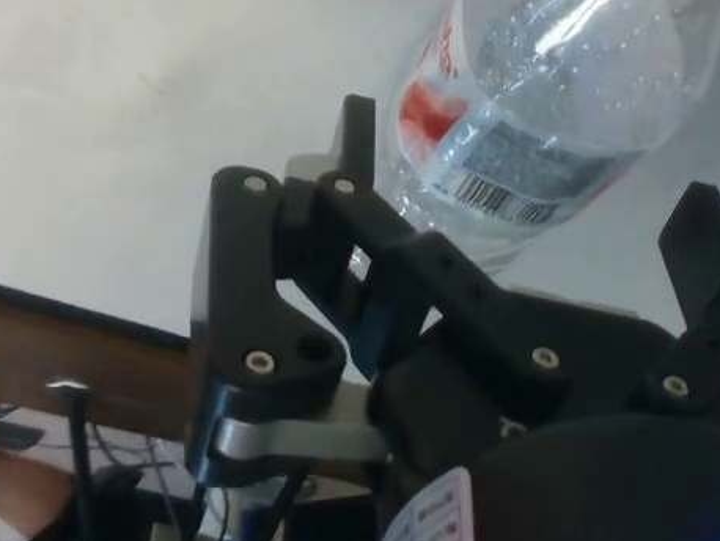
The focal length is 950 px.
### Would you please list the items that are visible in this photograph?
A clear plastic bottle, a black gripper, a pale tabletop and some cables are visible.

### If I'm looking through this camera, how far away is point (x=323, y=139)? Roughly is fine.
378 millimetres.

### From the camera, how far is point (x=68, y=496)? Roughly is fine.
1760 millimetres.

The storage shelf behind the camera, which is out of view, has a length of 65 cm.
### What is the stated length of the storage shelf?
65 cm

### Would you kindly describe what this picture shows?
A black robotic gripper is positioned beside a clear plastic bottle with a red and white label on a pale surface, with cables visible below the edge of that surface.

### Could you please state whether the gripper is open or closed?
The gripper is open.

